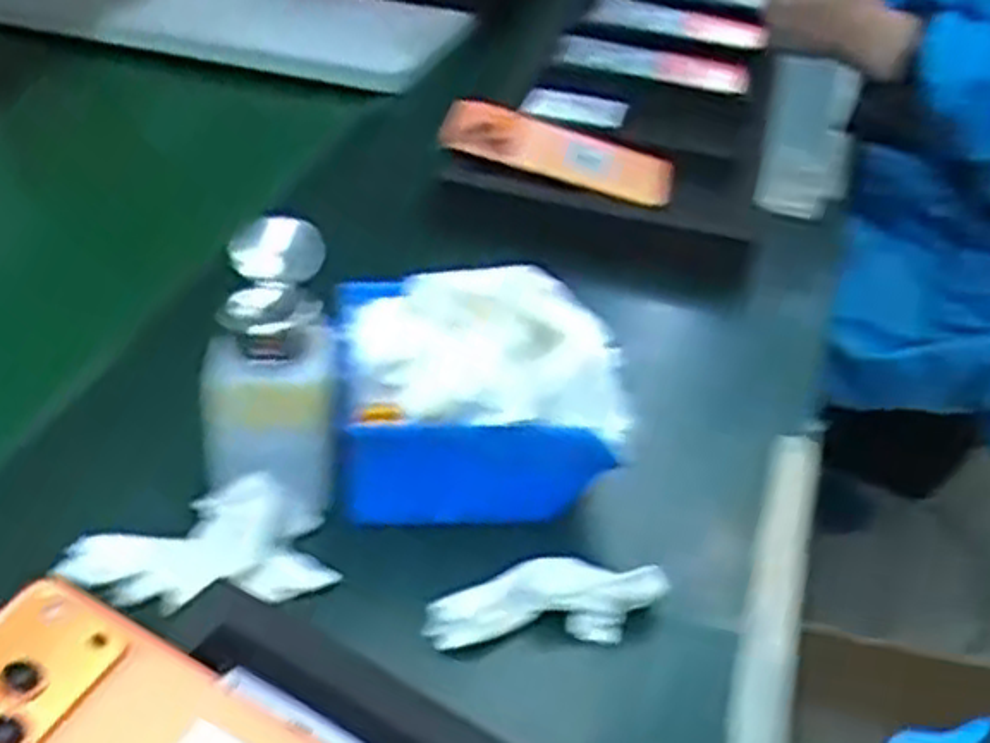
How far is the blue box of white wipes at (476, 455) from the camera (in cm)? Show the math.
Edge pixels: (337, 462), (617, 462)
Actual size: about 14.0 cm
Apparent size = 617 - 337 = 280 px
Focal length: about 1110 px
Depth = focal length * actual size / apparent size = 1110 * 14.0 / 280 = 55.5 cm
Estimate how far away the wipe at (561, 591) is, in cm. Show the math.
Edge pixels: (427, 605), (664, 595)
Actual size: about 10.5 cm
Apparent size = sqrt((664 - 427)^2 + (605 - 595)^2) = 237 px
Depth = focal length * actual size / apparent size = 1110 * 10.5 / 237 = 49.2 cm
